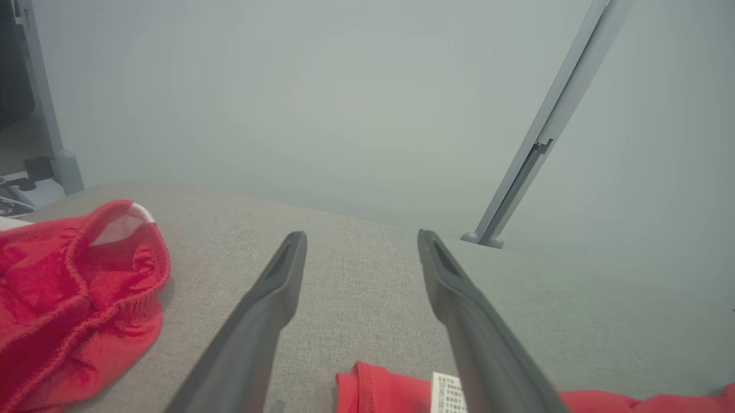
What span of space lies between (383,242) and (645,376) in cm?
29.0

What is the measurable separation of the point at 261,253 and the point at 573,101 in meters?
0.68

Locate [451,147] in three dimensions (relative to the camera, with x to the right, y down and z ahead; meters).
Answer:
(0.175, -0.157, 0.608)

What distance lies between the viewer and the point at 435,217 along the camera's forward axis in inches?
27.26

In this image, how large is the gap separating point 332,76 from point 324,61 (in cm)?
2.8

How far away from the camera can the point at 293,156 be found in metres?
0.59

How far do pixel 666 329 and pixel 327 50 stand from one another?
66.7cm

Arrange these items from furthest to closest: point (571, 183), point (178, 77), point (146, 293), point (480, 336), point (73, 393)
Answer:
point (571, 183), point (178, 77), point (146, 293), point (73, 393), point (480, 336)

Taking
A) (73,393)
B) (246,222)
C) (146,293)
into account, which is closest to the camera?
(73,393)

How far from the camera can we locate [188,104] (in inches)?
20.83

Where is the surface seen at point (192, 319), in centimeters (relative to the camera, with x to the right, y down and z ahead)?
(-12.5, 7.1, 19.5)

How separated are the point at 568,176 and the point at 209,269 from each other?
75.1cm

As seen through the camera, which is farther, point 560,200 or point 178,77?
point 560,200

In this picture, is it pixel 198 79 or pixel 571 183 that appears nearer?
pixel 198 79

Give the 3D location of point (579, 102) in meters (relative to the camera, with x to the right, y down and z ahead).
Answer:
(0.442, -0.248, 0.579)

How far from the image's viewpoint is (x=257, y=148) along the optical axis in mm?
581

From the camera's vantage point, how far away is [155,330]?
0.584 feet

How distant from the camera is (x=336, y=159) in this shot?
604 millimetres

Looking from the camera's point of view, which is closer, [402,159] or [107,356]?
[107,356]

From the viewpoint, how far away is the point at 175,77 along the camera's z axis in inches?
19.89

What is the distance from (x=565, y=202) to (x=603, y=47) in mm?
337

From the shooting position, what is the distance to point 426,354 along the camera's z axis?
213 mm

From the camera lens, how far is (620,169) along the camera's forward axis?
64.3 centimetres
